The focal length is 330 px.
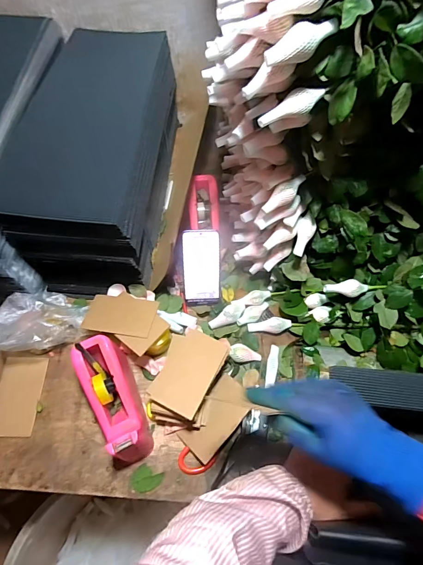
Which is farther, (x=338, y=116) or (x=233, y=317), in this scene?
(x=233, y=317)

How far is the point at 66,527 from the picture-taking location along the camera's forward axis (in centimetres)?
104.0

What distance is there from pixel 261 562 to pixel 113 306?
0.457 m

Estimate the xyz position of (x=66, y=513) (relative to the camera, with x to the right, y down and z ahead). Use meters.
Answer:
(-0.452, 0.721, 1.031)

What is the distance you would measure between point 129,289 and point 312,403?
0.445 m

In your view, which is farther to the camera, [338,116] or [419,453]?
[338,116]

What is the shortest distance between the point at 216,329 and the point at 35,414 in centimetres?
36.5

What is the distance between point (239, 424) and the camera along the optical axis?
23.07 inches

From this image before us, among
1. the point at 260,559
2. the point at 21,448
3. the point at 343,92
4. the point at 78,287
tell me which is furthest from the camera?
the point at 78,287

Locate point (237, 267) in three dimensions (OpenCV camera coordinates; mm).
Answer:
(57, -34, 723)

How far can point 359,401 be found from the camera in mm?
356

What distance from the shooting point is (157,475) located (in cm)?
55.6

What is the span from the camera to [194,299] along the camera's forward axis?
2.260 ft

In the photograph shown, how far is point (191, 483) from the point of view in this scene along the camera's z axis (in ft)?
1.812

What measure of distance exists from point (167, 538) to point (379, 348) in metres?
0.488

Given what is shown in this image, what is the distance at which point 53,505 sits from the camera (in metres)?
0.945

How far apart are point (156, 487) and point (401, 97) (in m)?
0.674

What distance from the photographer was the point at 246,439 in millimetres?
579

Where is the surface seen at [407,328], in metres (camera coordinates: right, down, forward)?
(0.393, 0.091, 0.661)

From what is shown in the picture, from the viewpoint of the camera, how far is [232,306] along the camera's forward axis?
66.7 cm

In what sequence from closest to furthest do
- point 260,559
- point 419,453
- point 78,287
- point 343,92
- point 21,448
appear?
point 419,453 → point 260,559 → point 343,92 → point 21,448 → point 78,287

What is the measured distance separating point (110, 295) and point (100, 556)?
0.902 metres

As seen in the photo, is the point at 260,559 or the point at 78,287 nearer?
the point at 260,559
